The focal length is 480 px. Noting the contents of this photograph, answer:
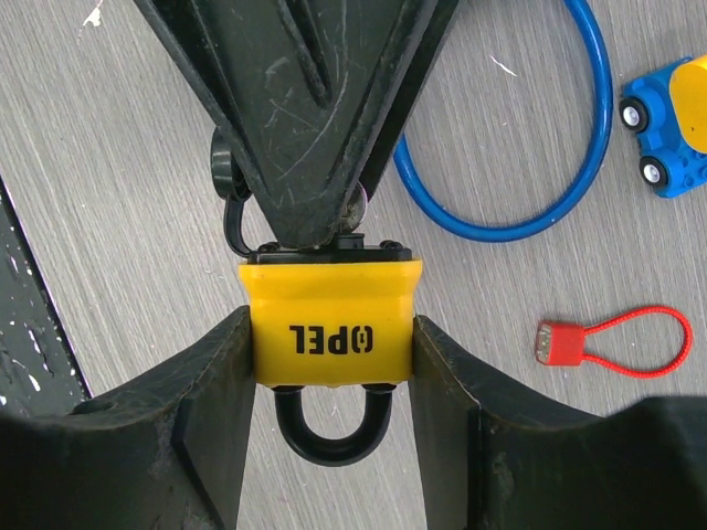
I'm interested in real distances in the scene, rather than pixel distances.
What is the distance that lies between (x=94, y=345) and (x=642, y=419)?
39.1cm

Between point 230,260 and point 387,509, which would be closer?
point 230,260

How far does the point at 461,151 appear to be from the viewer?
367mm

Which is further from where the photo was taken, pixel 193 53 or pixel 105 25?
pixel 105 25

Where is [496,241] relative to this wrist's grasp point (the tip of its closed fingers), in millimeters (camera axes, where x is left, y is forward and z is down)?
(-117, 223, -36)

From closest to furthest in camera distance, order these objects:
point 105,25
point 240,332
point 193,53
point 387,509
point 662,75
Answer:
1. point 193,53
2. point 240,332
3. point 105,25
4. point 662,75
5. point 387,509

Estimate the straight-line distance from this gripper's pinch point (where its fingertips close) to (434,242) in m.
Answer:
0.240

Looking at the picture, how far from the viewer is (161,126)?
1.112ft

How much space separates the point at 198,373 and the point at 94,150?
0.308 m

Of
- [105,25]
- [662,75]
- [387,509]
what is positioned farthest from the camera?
[387,509]

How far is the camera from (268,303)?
124 millimetres

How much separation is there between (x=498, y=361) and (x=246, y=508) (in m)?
0.243

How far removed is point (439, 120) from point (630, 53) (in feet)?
0.523

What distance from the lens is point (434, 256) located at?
37.8cm

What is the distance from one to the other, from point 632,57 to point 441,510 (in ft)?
1.307

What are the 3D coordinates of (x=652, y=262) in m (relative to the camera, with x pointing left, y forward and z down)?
(-0.249, 0.400, -0.002)

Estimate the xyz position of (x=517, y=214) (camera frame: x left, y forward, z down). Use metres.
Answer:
(-0.129, 0.380, -0.040)

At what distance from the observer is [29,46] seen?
0.320 meters

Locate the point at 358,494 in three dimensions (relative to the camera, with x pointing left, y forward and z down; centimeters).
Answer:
(-0.4, 40.3, 19.5)

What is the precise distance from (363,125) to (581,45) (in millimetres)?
346

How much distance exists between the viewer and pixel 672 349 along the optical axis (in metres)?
0.415

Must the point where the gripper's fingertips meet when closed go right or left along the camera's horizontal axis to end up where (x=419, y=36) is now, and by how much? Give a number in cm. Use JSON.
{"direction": "right", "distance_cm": 1.9}

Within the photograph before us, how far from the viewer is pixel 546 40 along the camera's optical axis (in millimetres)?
361

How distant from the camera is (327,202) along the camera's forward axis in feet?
0.362

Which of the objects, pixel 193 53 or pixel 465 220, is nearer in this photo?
pixel 193 53

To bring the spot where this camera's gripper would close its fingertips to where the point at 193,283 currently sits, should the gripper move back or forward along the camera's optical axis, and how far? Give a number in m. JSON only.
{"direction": "forward", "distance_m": 0.210}

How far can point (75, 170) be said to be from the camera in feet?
1.104
